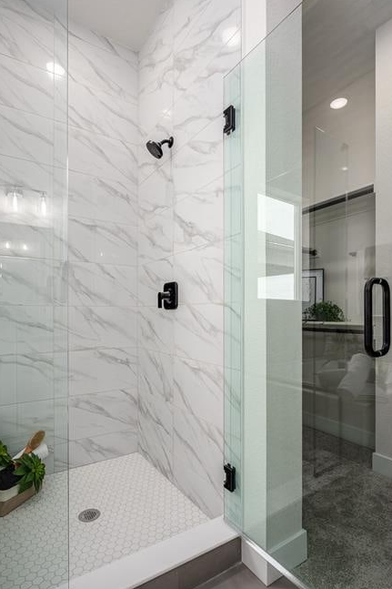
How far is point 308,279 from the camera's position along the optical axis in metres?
1.22

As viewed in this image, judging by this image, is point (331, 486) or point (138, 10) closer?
point (331, 486)

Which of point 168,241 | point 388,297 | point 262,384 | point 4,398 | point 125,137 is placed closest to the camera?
point 388,297

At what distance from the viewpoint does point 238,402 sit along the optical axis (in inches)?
58.8

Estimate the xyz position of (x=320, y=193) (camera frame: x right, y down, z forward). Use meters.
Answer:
(0.43, -0.35, 1.21)

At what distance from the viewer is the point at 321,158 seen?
3.97ft

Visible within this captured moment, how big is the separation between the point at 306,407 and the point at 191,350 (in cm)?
74

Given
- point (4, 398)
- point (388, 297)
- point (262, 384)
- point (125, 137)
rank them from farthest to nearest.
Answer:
point (125, 137), point (262, 384), point (4, 398), point (388, 297)

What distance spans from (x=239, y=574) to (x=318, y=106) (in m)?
1.83

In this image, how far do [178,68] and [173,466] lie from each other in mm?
2345

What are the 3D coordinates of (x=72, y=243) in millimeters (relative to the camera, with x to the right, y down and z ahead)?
(-824, -333, 2249)

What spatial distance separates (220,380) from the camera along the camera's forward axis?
162 cm

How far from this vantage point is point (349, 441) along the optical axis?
110 centimetres

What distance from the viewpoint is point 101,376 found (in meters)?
2.33

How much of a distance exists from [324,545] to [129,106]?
110 inches

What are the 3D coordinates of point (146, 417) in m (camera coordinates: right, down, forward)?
(-0.35, 0.87, 2.33)

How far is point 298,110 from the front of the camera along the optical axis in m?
1.29

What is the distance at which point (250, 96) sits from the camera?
58.3 inches

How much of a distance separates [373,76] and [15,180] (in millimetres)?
1208

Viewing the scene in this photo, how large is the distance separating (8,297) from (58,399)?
0.40m

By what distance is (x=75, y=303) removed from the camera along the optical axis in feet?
7.39

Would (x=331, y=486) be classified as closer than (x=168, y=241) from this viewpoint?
Yes

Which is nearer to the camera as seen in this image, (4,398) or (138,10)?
(4,398)
